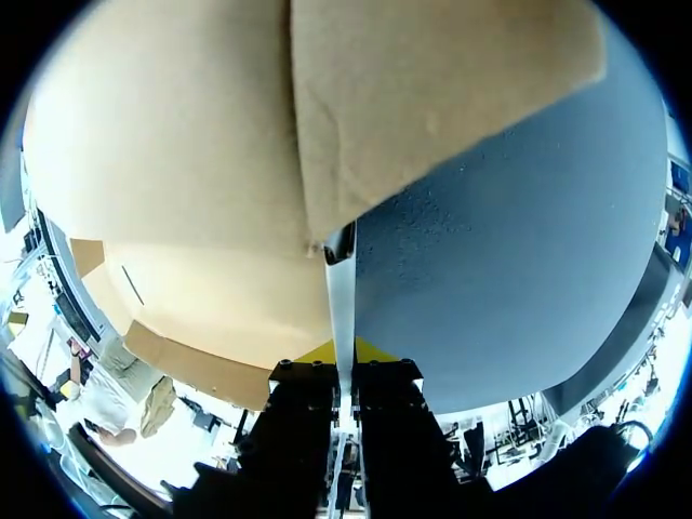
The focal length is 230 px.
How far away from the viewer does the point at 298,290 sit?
0.368 ft

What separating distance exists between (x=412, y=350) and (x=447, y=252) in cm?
9.1

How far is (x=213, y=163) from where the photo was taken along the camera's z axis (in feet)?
0.266

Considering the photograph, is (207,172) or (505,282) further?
(505,282)

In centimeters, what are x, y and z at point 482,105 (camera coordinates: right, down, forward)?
(5.4, -6.2, 6.4)

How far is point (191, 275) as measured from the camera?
0.383 ft

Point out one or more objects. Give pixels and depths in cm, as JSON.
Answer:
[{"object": "box", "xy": [196, 174], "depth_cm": 8.4}]

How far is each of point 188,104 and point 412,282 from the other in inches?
6.21

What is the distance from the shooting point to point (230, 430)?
13.063 feet

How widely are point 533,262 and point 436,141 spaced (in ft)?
0.367

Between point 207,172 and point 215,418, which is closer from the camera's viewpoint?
point 207,172

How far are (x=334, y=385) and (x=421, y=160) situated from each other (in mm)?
91

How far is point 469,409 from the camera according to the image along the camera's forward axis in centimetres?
23.9

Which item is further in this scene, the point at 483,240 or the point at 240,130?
the point at 483,240

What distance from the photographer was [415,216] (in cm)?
11.3

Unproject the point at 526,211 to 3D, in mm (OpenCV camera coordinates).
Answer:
(105, -29, 102)

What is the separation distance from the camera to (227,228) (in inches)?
3.78

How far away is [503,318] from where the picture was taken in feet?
0.474
